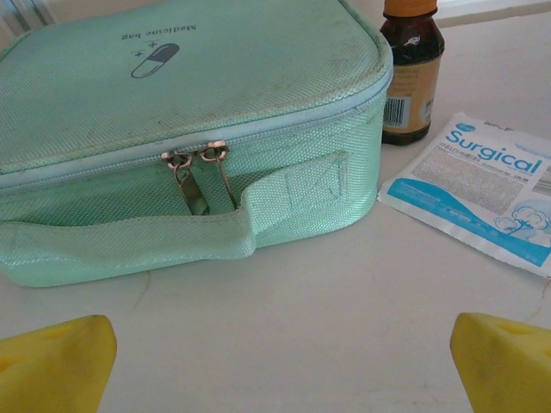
| the surface at [520, 315] camera distance (cm) | 15.1 |
| the surface at [402, 125] distance from lens (cm) | 22.4 |
| viewer distance to the surface at [467, 279] (cm) | 16.6 |
| the surface at [133, 362] z distance from camera (cm) | 16.7 |
| the surface at [237, 37] camera distance (cm) | 20.3 |
| distance from the surface at [213, 192] to the surface at [297, 346] (cm) | 8.2 |
